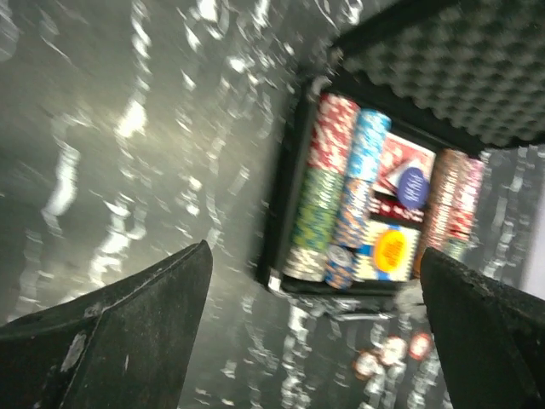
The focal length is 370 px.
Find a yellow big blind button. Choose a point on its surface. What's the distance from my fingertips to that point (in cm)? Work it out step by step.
Where the fingertips would meet: at (312, 252), depth ≈ 14.9 cm
Yellow big blind button: at (389, 251), depth ≈ 41.6 cm
Forward = object depth - fingertip depth = 41.6 - 14.9 = 26.7 cm
Right of the fingertips ≈ 8.2 cm
Down from the fingertips ≈ 3.2 cm
Total distance = √(forward² + right² + down²) = √(26.7² + 8.2² + 3.2²) = 28.1 cm
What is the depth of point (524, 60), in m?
0.298
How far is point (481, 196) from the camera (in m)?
0.576
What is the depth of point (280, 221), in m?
0.341
